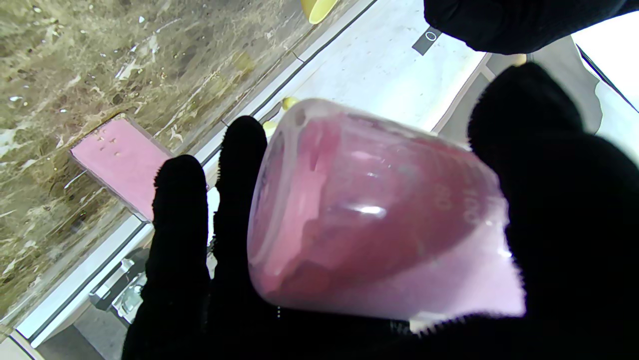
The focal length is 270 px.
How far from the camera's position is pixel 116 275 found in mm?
459

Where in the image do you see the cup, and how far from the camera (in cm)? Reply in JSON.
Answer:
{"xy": [369, 210], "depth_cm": 7.1}

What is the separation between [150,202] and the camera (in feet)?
0.758

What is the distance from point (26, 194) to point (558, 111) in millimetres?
327

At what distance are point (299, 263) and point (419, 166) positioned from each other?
4.2cm

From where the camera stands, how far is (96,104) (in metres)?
0.213

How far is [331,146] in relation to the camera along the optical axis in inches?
2.75

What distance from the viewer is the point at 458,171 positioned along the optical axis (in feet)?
0.259

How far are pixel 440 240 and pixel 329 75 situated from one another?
1.980ft

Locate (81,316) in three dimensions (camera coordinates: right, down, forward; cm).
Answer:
(-37.2, 22.3, 43.7)

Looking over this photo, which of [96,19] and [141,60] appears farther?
[141,60]

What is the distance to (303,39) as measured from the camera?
1.813ft

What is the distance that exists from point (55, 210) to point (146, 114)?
129 mm

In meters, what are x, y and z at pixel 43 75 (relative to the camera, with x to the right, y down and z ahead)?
(-0.159, -0.062, 0.159)

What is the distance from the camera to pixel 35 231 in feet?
0.870

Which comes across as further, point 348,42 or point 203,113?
point 348,42

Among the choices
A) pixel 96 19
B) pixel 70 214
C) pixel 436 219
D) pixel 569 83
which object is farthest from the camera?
pixel 569 83

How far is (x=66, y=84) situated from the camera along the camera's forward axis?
17.7 centimetres
